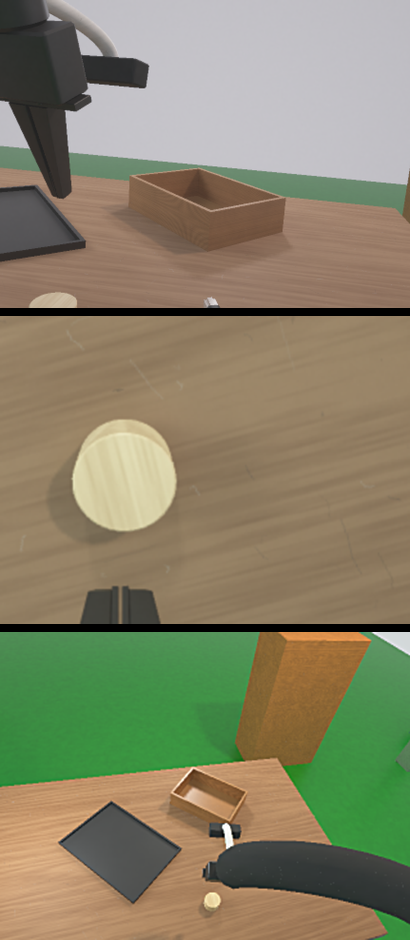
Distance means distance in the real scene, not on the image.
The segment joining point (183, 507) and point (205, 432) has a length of 35 mm.
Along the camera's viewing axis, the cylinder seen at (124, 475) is 197 mm out.
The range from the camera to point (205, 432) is 221 mm.
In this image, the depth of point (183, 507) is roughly 231 mm.
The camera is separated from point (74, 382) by 206 mm.
